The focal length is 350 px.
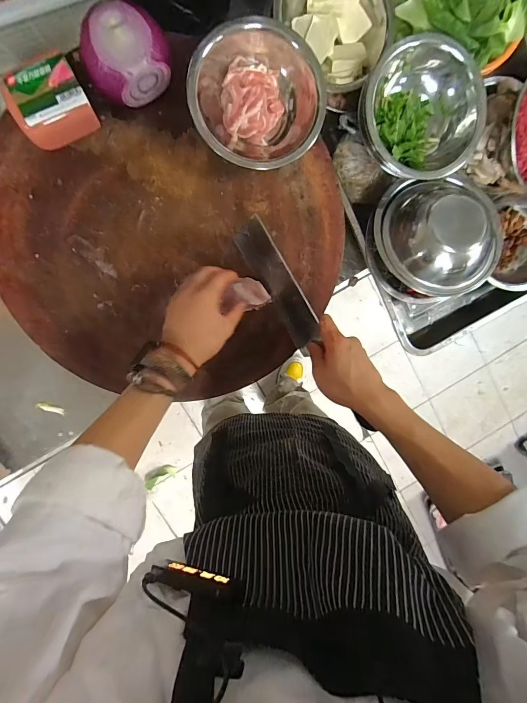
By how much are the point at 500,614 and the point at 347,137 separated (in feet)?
2.02

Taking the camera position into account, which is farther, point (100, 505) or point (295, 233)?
point (295, 233)

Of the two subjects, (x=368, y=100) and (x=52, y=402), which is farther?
(x=52, y=402)

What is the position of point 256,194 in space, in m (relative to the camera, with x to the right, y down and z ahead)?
(-0.009, -0.224, 0.496)

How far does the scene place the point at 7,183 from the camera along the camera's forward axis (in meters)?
0.45

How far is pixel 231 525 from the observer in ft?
1.24

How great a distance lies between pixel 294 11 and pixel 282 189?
0.824 feet

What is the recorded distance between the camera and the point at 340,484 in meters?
0.46

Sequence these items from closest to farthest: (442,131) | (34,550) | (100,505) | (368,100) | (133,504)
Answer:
(34,550) → (100,505) → (133,504) → (368,100) → (442,131)

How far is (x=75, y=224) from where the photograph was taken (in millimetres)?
472

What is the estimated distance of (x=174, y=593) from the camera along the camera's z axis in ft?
1.00

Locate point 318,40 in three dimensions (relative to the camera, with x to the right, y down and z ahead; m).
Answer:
(0.077, -0.435, 0.485)

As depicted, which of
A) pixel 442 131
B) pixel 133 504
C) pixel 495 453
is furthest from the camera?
pixel 495 453

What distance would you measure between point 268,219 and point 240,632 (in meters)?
0.47

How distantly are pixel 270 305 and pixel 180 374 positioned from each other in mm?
186

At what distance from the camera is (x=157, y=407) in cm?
38.7

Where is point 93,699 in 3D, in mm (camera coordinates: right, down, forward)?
(-97, 199, 198)

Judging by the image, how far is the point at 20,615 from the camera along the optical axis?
0.24 metres

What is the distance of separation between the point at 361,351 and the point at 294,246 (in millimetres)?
189

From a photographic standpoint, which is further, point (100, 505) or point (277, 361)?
point (277, 361)

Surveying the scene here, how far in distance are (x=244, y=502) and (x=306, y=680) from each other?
0.864 ft

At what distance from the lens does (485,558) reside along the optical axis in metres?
0.33

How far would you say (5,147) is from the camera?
448 mm
